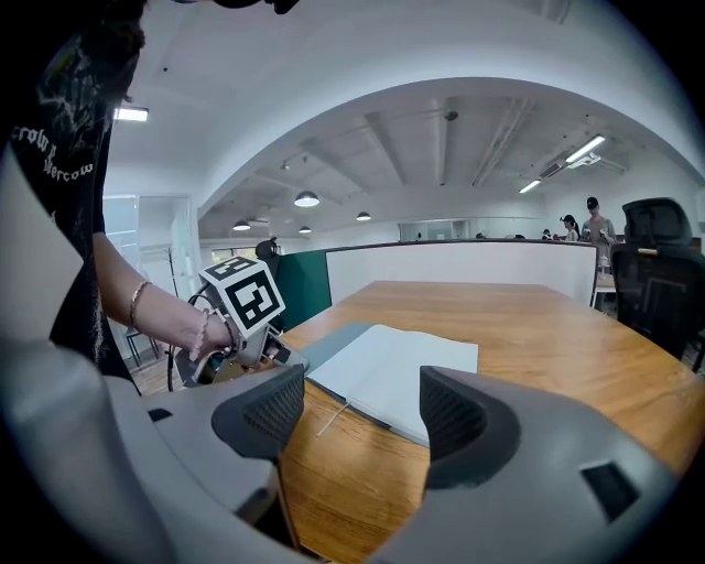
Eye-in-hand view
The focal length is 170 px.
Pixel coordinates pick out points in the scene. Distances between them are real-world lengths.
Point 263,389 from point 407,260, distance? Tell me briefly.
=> They're about 979 millimetres apart.
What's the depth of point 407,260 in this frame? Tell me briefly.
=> Estimated at 958 millimetres.
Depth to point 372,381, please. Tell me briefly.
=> I'd say 217 millimetres.
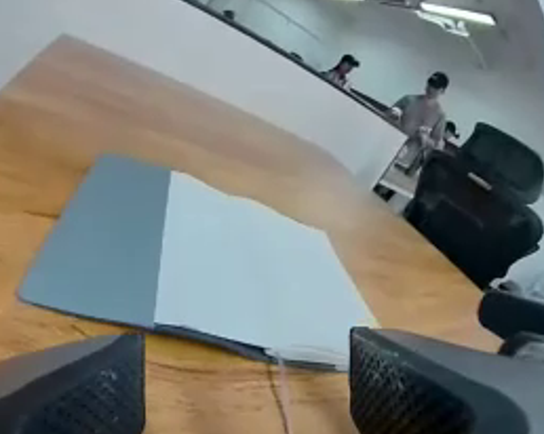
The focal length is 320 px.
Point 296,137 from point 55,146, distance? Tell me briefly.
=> They're about 904 millimetres apart.
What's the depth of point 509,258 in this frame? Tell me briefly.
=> Estimated at 1000 millimetres.
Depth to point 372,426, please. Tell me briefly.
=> I'd say 84 millimetres.
